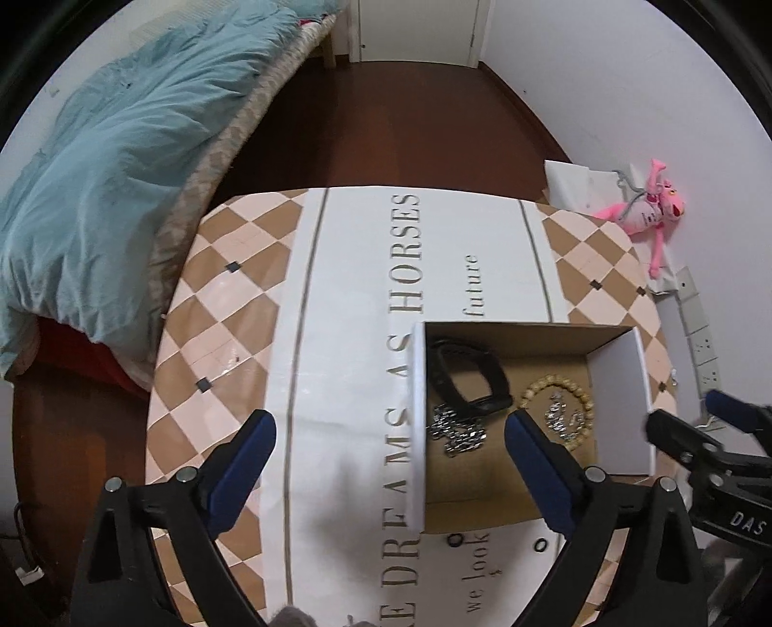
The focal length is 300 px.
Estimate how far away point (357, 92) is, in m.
1.23
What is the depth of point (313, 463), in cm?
20.1
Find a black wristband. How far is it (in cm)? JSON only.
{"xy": [500, 399], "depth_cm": 18.5}
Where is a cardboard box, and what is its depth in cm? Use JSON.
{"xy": [478, 488], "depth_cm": 19.5}
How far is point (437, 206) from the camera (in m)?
0.30
